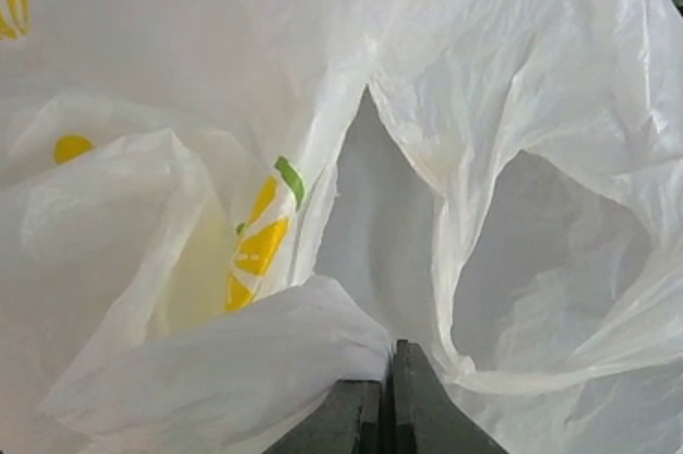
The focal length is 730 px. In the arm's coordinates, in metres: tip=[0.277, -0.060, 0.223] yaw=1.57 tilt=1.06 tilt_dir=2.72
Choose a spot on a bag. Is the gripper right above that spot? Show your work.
Bag: pixel (130, 215)
Going straight down, the gripper lands at: (111, 329)
Offset right in the image ≈ -0.026 m (measured in the arm's xy plane; from this camera angle, the point appears right of the landing spot)
Offset up in the image ≈ 0.038 m
Image right, in the arm's axes = (cos(yaw), sin(yaw)) = (cos(1.57), sin(1.57)) = (0.001, 1.000)
Image up, in the arm's axes = (-sin(yaw), cos(yaw)) = (-1.000, 0.001)
Move = offset right × image right + offset up × image up = -0.026 × (0.001, 1.000) + 0.038 × (-1.000, 0.001) = (-0.038, -0.026) m
New position = tip + move = (0.277, -0.060) + (-0.038, -0.026) = (0.239, -0.086) m
Distance to move = √((-0.038)² + (-0.026)²) = 0.046 m
Lined up (within 0.02 m)? 0.046 ≥ 0.02, so no
